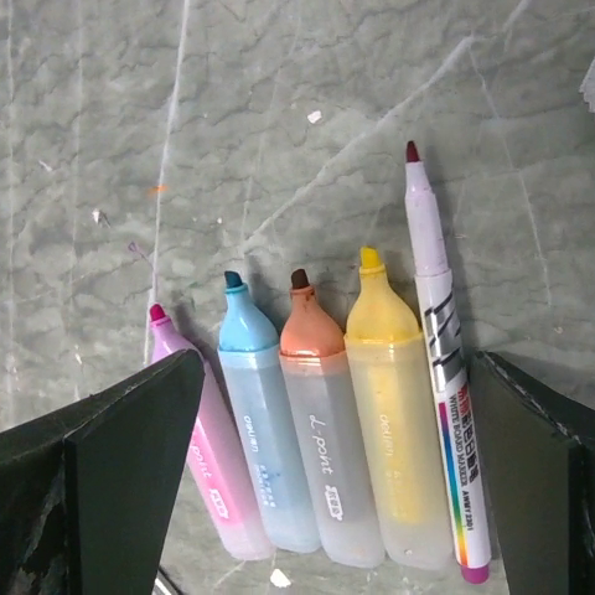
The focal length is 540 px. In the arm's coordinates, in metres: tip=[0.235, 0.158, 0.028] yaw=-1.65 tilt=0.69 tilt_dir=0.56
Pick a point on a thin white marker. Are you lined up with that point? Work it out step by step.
Thin white marker: at (440, 361)
Where the gripper would land if lowered vertically: (348, 352)
Gap right in the picture: about 0.025 m
Gap up in the picture: about 0.001 m
Picture right, in the arm's axes = (cos(yaw), sin(yaw)) = (cos(-1.65), sin(-1.65)) = (-0.079, -0.997)
Picture up, in the arm's axes = (-sin(yaw), cos(yaw)) = (0.997, -0.079)
Move = gap right * picture right + gap up * picture up = 0.025 * (-0.079, -0.997) + 0.001 * (0.997, -0.079) = (-0.001, -0.025) m
Target = tip + move = (0.235, 0.158) + (-0.001, -0.025) = (0.234, 0.133) m
Distance to move = sqrt((-0.001)^2 + (-0.025)^2) = 0.025 m
Lined up (within 0.02 m)? 0.025 >= 0.02, so no
